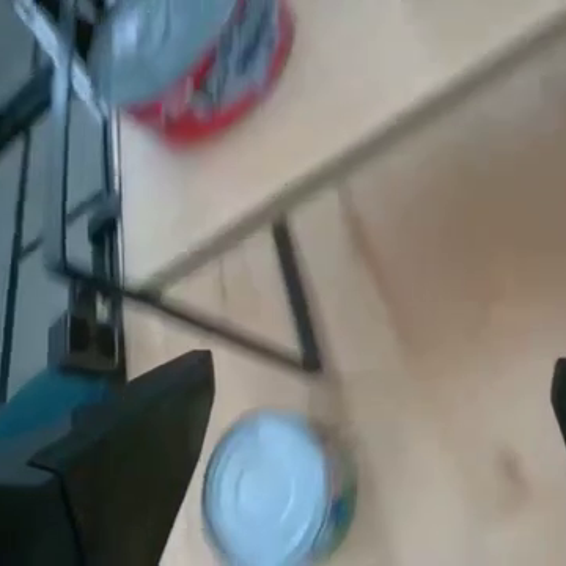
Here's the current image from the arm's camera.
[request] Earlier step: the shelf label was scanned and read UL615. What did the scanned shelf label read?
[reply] UL615
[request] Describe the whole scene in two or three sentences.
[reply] The view is tilted and blurred, with dark gripper fingers at the left and right edges. A round container with a red rim sits on a pale board at the top, and another with a pale metallic top sits on a light wooden surface at the bottom. A thin black metal bracket is near the edge of the board, and dark metal frame parts run along the left side.
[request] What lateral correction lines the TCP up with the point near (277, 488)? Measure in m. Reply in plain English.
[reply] It's 0.045 meters left.
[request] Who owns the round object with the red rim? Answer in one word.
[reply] Unknown
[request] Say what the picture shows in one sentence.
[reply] A blurry view from a gripper shows two round can-like containers on pale wooden surfaces, with a black metal bracket between them.
